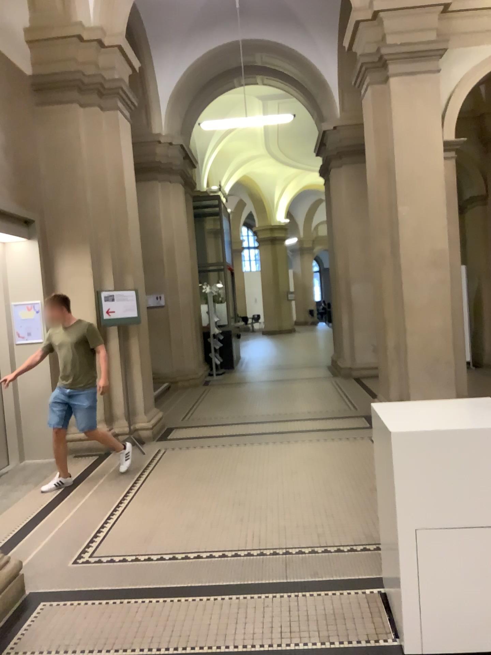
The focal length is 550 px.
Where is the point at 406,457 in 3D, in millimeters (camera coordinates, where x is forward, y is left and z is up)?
(2281, -666, -551)

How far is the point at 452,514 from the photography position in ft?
7.53

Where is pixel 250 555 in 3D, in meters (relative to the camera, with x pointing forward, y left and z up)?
(3.38, -0.03, -1.42)

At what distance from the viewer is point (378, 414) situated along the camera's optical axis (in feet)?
8.47

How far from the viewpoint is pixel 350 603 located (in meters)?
2.77

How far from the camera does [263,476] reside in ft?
15.8

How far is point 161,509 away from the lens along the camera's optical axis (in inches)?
167

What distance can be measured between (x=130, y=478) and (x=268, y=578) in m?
2.23

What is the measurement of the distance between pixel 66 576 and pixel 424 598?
2104 millimetres

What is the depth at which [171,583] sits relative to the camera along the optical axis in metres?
3.11

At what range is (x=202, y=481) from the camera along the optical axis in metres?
4.80

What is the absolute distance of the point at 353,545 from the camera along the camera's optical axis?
11.1 ft

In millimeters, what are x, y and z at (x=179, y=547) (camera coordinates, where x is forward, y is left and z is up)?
(3562, 438, -1441)

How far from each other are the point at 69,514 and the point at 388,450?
289 centimetres

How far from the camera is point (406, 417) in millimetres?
2449
